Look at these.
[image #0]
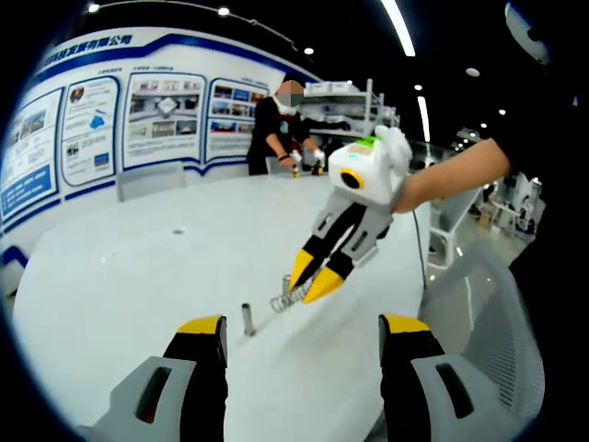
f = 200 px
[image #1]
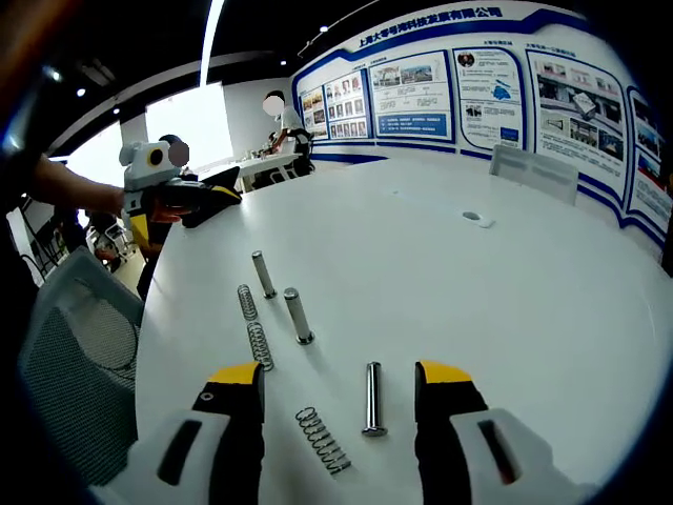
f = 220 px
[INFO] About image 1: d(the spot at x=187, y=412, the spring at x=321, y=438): 3.9 in
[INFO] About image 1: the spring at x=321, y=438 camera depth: 4.5 in
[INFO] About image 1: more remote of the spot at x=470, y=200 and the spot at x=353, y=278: the spot at x=470, y=200
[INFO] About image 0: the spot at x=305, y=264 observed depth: 8.4 in
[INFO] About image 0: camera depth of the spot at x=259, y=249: 18.1 in
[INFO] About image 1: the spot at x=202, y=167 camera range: 137.5 in
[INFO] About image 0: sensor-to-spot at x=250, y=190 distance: 38.9 in
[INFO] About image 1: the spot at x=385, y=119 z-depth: 93.3 in
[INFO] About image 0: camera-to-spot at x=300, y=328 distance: 10.3 in
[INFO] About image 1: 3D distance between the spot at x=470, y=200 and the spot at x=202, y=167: 181.2 in
